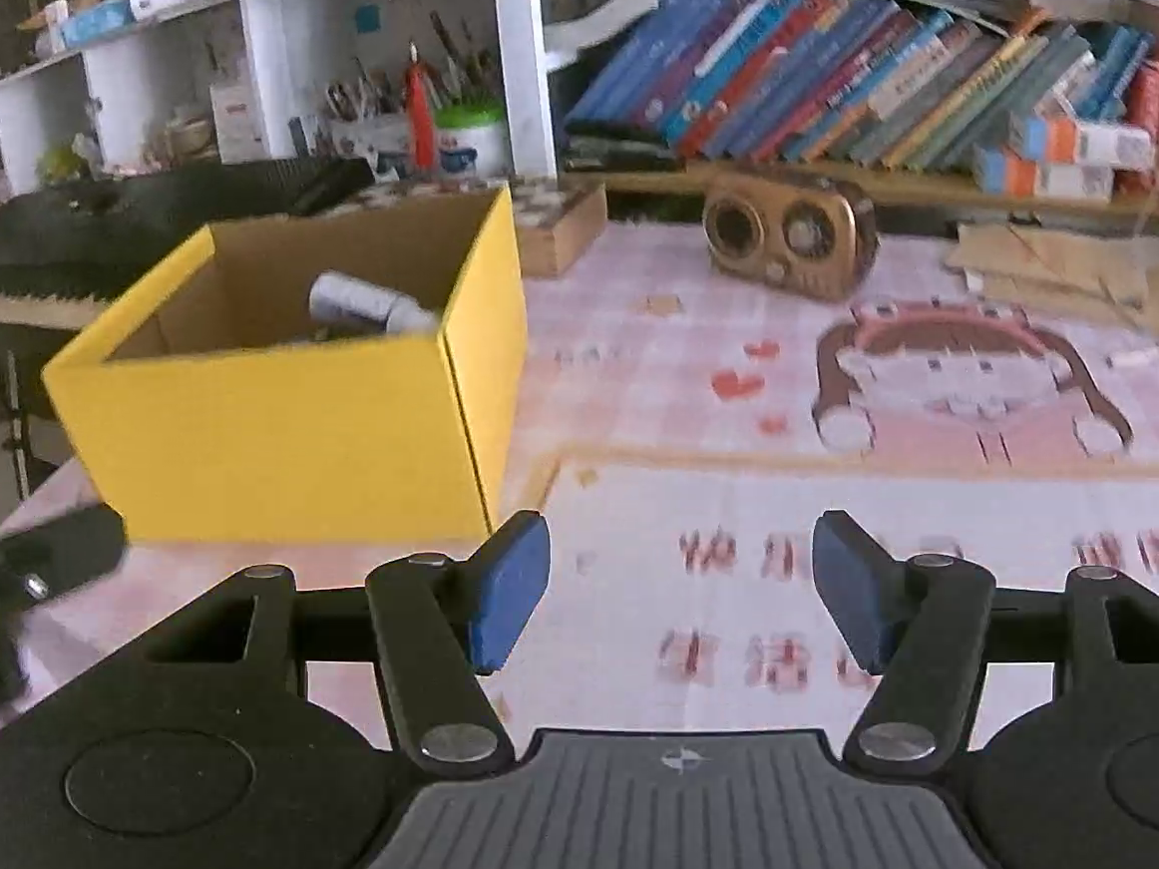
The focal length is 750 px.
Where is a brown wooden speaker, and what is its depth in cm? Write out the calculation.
Position in the image: (795, 232)
Edge pixels: (705, 208), (876, 253)
Apparent size = sqrt((876 - 705)**2 + (253 - 208)**2) = 177 px
True size ~ 14.1 cm
Distance from the camera = focal length * true size / apparent size = 750 * 14.1 / 177 = 59.7 cm
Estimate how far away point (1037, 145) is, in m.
0.646
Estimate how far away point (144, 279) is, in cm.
38.1
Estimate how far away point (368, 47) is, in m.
0.994
